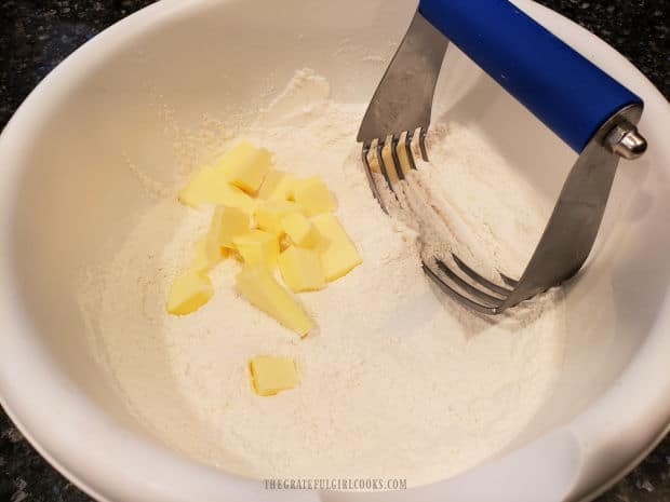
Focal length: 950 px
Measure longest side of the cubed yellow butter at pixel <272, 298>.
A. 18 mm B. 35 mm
B

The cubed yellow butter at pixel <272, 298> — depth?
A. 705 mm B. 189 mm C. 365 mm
C

